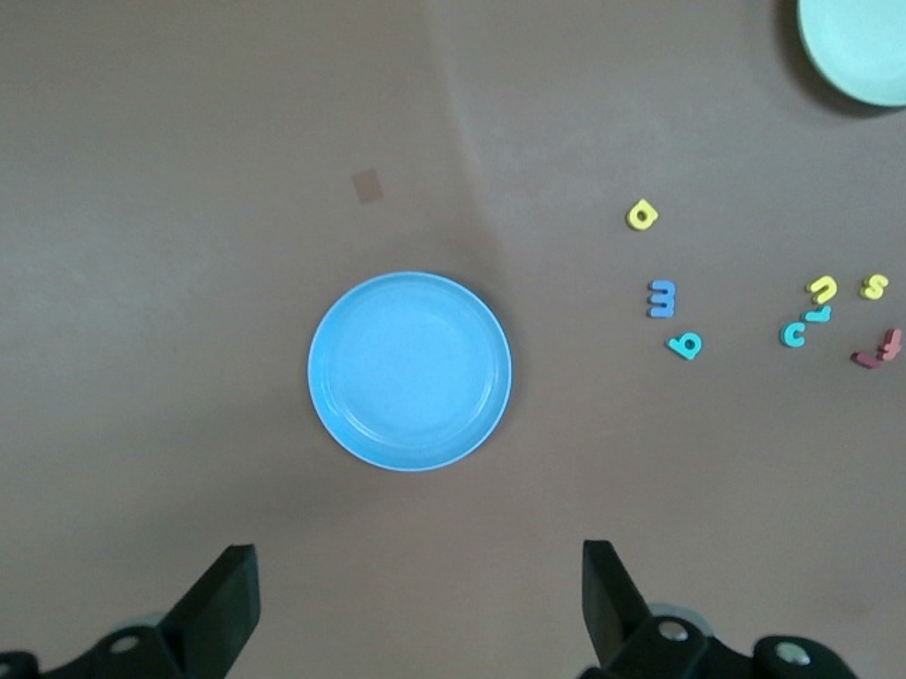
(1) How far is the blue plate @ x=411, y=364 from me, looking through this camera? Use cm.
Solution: approx. 55.4 centimetres
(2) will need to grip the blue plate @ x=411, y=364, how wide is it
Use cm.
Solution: approx. 19.7 centimetres
